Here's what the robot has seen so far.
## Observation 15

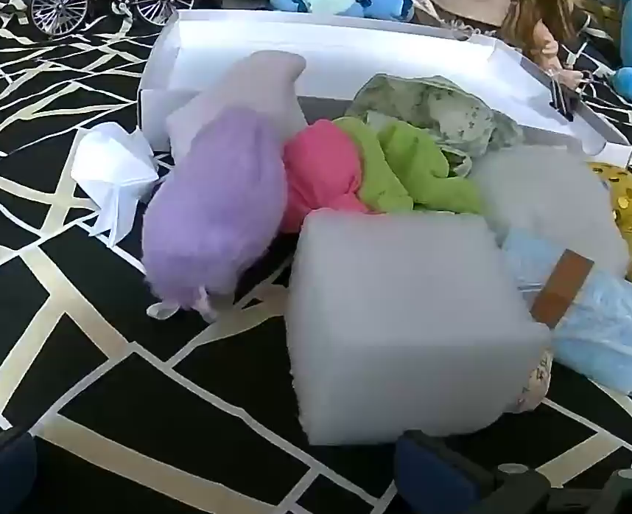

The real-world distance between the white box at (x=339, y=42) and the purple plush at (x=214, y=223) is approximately 0.36 metres.
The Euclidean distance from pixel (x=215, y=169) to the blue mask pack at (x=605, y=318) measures 0.15 metres.
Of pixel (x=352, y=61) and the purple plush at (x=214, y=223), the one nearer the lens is the purple plush at (x=214, y=223).
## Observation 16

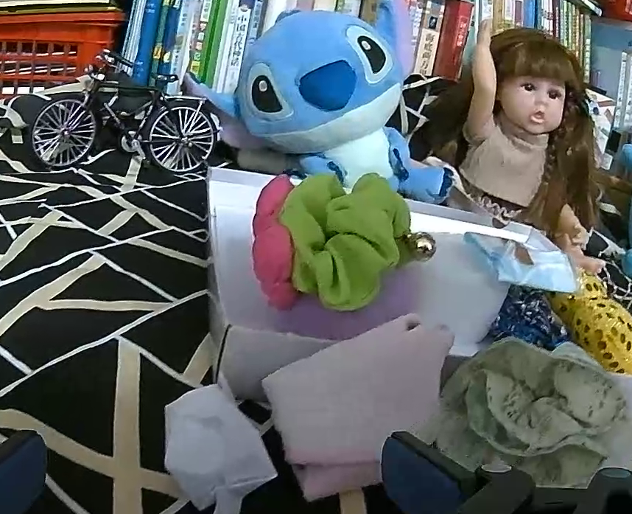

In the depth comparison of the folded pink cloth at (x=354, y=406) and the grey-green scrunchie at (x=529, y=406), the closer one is the folded pink cloth.
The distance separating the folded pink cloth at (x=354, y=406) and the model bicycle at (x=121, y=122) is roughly 0.37 metres.
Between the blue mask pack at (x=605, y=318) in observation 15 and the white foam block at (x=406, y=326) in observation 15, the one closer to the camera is the white foam block.
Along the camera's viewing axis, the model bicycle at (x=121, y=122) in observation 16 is 0.46 metres out.
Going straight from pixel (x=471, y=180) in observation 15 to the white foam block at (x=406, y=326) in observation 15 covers 0.11 metres.
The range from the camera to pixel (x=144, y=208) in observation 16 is 0.39 metres.
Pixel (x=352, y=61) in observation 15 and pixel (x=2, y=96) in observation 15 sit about 0.27 metres from each other.
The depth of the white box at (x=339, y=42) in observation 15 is 0.46 metres.
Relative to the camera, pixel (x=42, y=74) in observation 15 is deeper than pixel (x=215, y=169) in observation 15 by 0.21 metres.
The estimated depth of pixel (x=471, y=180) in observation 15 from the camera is 0.22 metres.
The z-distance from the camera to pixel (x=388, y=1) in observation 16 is 0.49 metres.
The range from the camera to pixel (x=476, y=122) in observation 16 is 0.53 metres.
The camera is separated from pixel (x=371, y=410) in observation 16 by 0.18 metres.
